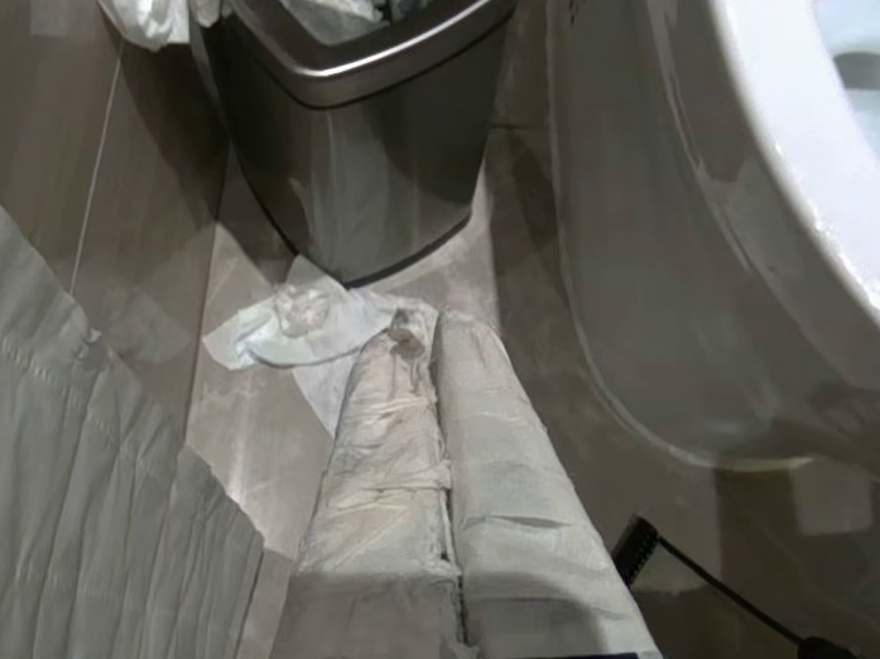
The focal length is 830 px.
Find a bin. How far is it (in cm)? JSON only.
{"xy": [360, 112], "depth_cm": 53.6}
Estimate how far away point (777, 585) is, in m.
0.705
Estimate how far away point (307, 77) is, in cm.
50.0
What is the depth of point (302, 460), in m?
0.744
